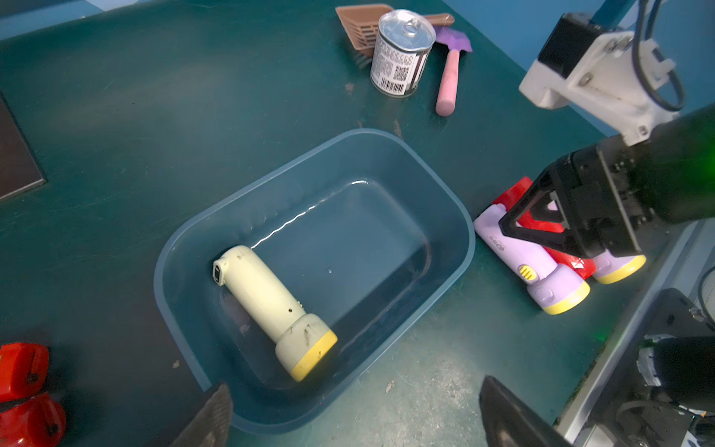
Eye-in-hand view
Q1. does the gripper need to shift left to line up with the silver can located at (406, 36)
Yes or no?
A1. No.

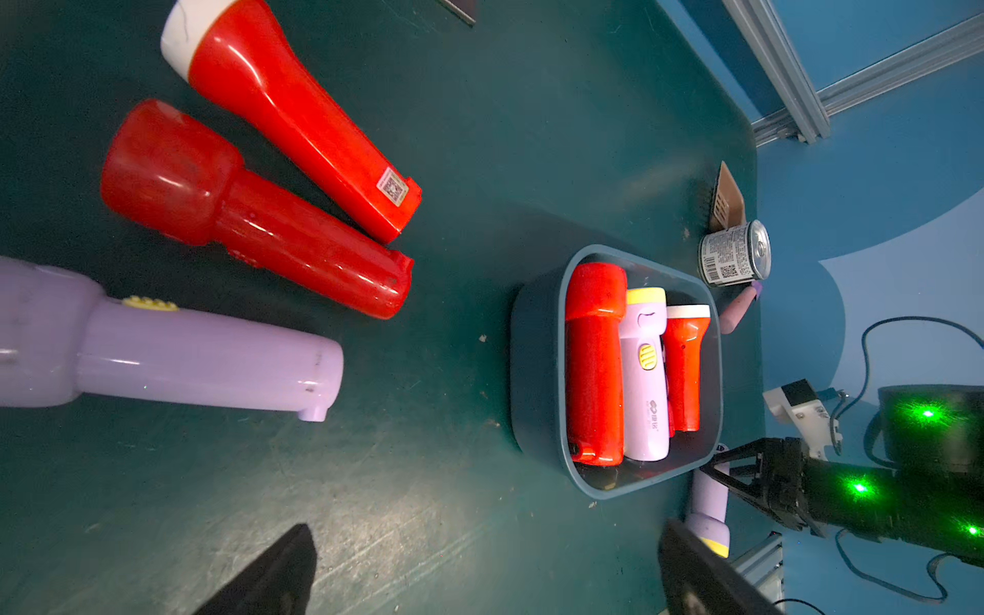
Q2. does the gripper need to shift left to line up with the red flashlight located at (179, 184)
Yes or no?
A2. Yes.

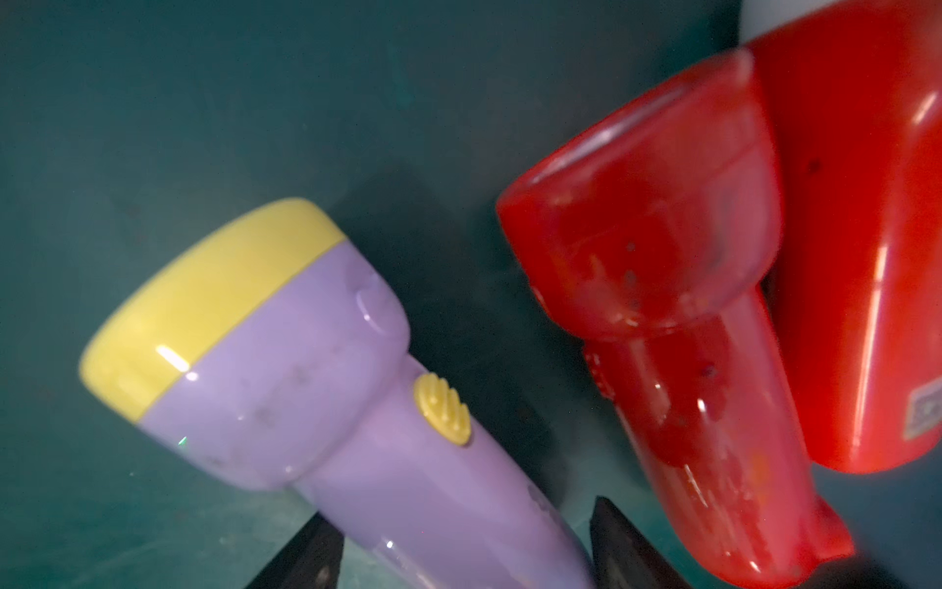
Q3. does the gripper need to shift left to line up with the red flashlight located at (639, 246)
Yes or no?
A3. No.

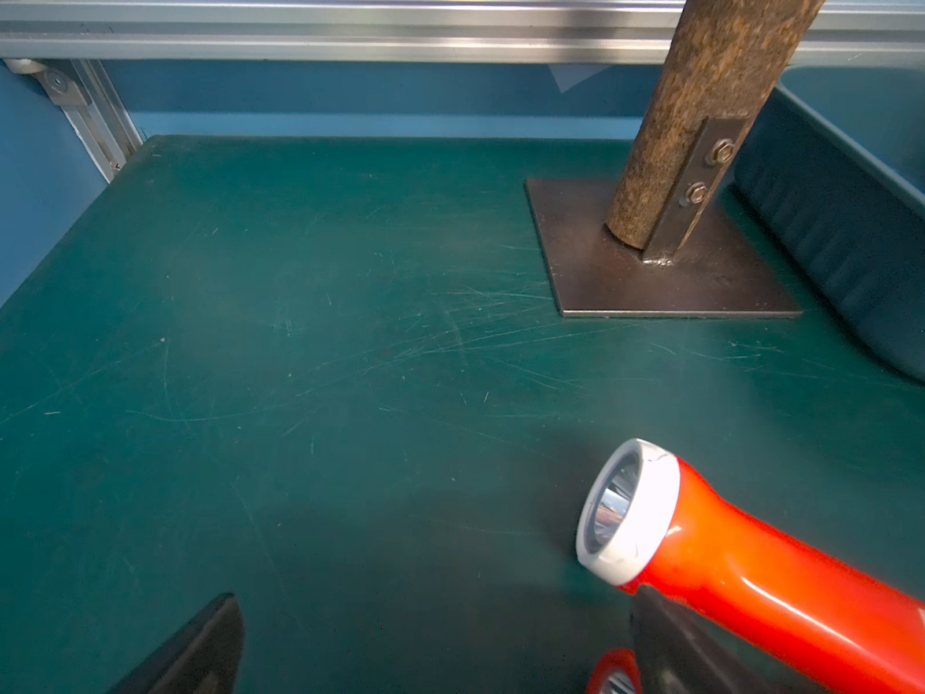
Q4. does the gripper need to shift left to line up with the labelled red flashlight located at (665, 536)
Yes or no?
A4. No.

